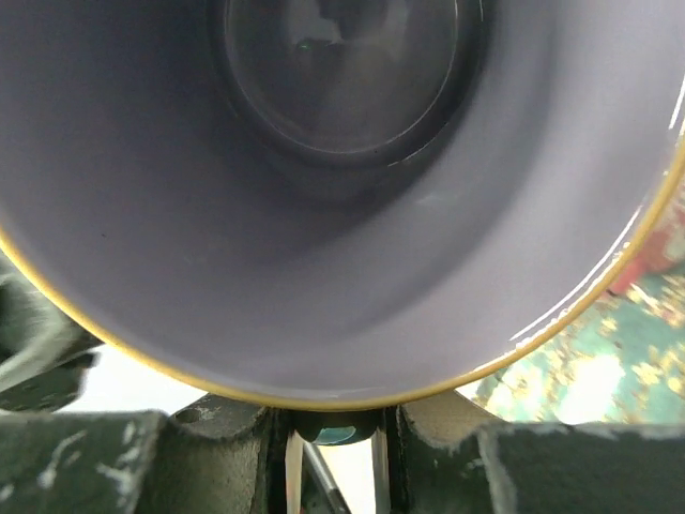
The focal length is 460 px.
depth from camera for point (x=630, y=30)
70 millimetres

whats closer to the camera point (x=324, y=386) or point (x=176, y=448)
point (x=176, y=448)

delta depth point (x=385, y=125) vs point (x=384, y=254)?
43 millimetres

